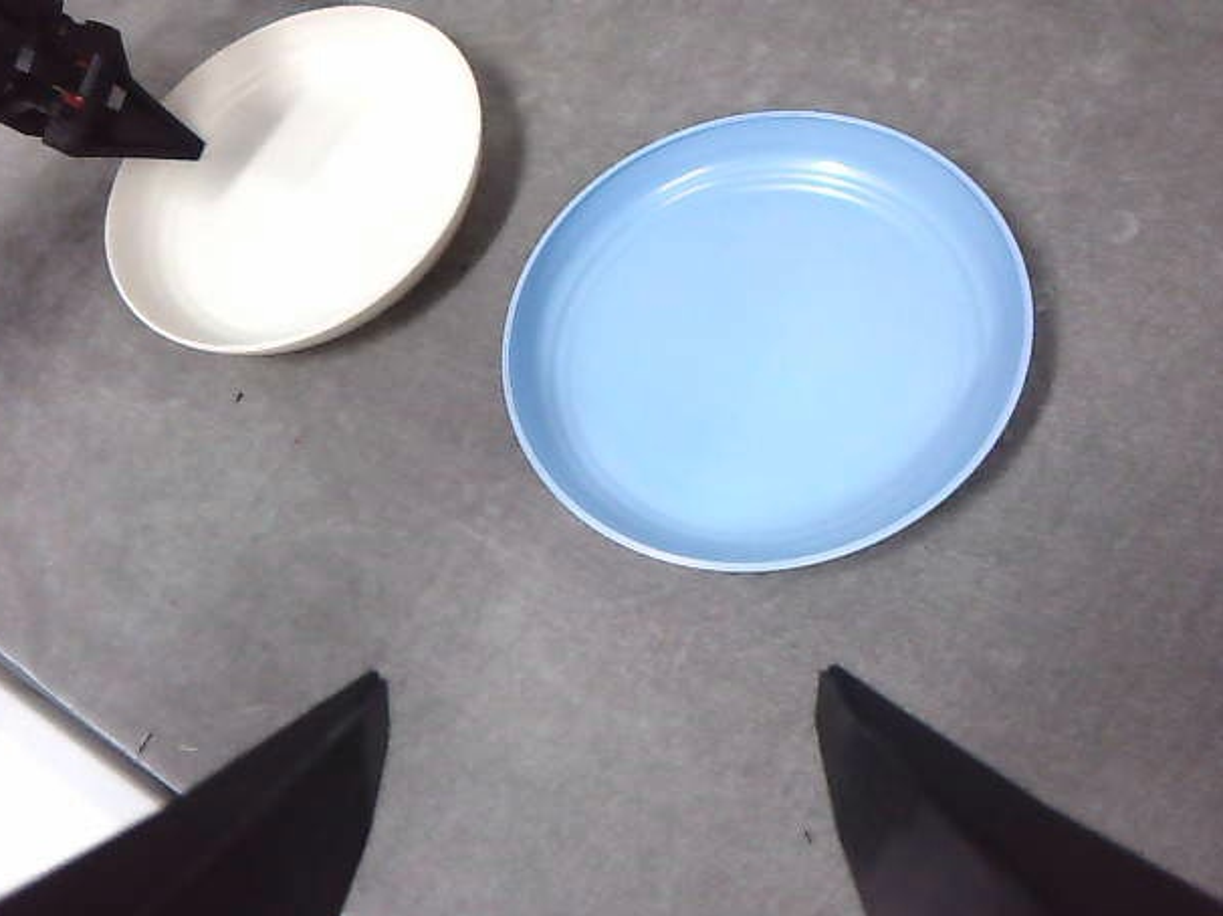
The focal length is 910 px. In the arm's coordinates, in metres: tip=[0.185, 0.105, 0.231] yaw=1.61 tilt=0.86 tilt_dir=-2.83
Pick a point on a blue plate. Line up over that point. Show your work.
Blue plate: at (771, 327)
Going straight down, the gripper lands at: (783, 834)
Gap right in the picture ≈ 0.012 m
Gap up in the picture ≈ 0.192 m
Picture right, in the arm's axes = (cos(yaw), sin(yaw)) = (cos(1.61), sin(1.61)) = (-0.039, 0.999)
Picture up, in the arm's axes = (-sin(yaw), cos(yaw)) = (-0.999, -0.039)
Move = gap right × picture right + gap up × picture up = 0.012 × (-0.039, 0.999) + 0.192 × (-0.999, -0.039) = (-0.192, 0.005) m
Goal = tip + move = (0.185, 0.105) + (-0.192, 0.005) = (-0.007, 0.110) m
Distance to move = √((-0.192)² + 0.005²) = 0.192 m
Lined up before moving (within 0.02 m)? 0.192 ≥ 0.02, so no
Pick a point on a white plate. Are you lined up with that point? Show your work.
White plate: at (336, 116)
Going straight down, the gripper lands at: (783, 834)
Gap right in the picture ≈ -0.200 m
Gap up in the picture ≈ 0.349 m
Picture right, in the arm's axes = (cos(yaw), sin(yaw)) = (cos(1.61), sin(1.61)) = (-0.039, 0.999)
Picture up, in the arm's axes = (-sin(yaw), cos(yaw)) = (-0.999, -0.039)
Move = gap right × picture right + gap up × picture up = -0.200 × (-0.039, 0.999) + 0.349 × (-0.999, -0.039) = (-0.341, -0.213) m
Goal = tip + move = (0.185, 0.105) + (-0.341, -0.213) = (-0.156, -0.108) m
Distance to move = √((-0.341)² + (-0.213)²) = 0.402 m
Lined up (within 0.02 m)? 0.402 ≥ 0.02, so no
